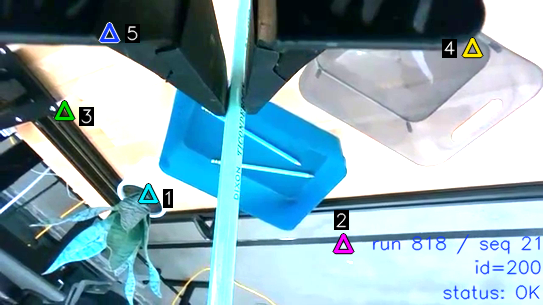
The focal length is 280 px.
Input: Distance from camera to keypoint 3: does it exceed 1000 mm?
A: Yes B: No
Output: B: No
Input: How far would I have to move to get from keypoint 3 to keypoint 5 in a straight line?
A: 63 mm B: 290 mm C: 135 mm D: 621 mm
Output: D: 621 mm
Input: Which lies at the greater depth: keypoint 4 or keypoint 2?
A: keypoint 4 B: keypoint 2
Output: B: keypoint 2
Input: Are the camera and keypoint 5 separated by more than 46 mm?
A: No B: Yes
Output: A: No
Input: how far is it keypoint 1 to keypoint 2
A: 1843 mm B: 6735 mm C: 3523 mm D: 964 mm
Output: A: 1843 mm
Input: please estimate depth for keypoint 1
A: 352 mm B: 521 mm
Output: B: 521 mm
